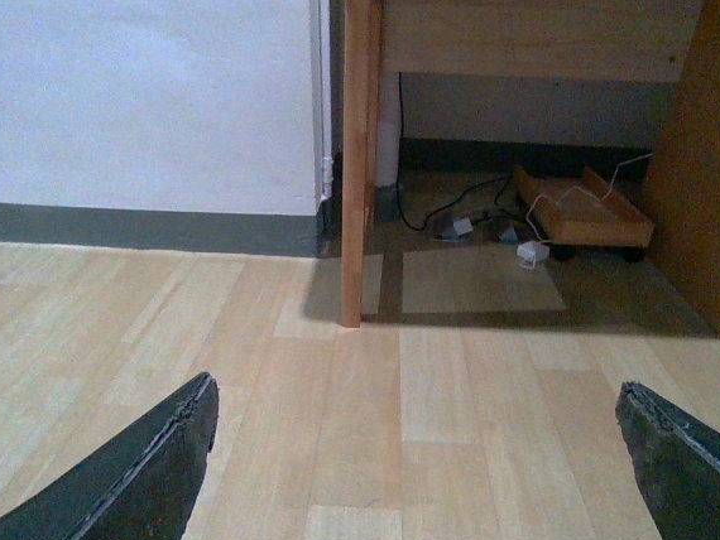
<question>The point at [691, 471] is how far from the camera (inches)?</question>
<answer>Somewhere near 3.0 in.</answer>
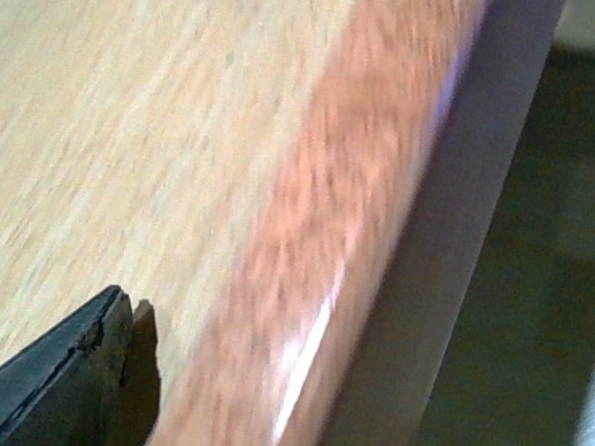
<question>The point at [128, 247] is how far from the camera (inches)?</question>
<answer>Somewhere near 4.4 in.</answer>
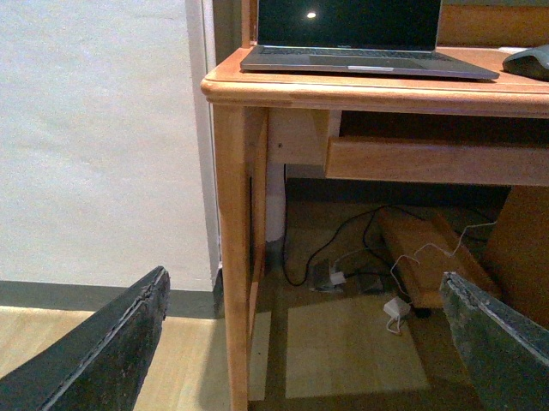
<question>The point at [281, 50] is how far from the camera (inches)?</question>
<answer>Somewhere near 20.0 in.</answer>
